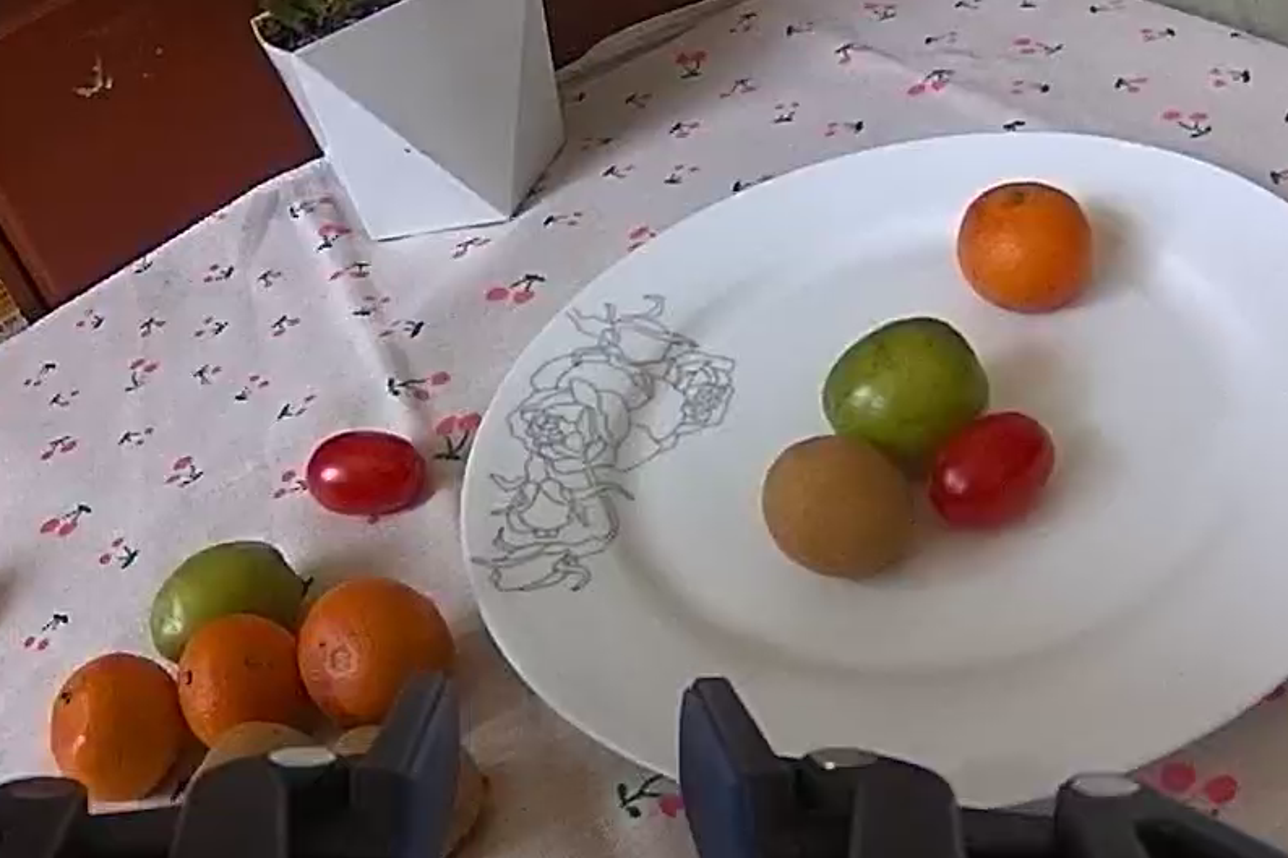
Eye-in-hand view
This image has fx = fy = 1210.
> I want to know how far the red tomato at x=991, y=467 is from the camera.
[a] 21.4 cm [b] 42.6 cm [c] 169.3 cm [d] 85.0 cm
[a]
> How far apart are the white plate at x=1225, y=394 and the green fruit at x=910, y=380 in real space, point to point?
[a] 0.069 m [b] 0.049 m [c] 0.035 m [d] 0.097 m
[a]
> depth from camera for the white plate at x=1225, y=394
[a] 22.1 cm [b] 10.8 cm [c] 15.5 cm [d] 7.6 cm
[a]
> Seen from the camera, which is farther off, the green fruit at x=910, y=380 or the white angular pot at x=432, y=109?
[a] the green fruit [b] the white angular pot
[b]
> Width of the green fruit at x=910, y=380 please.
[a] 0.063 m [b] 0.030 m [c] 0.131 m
[b]
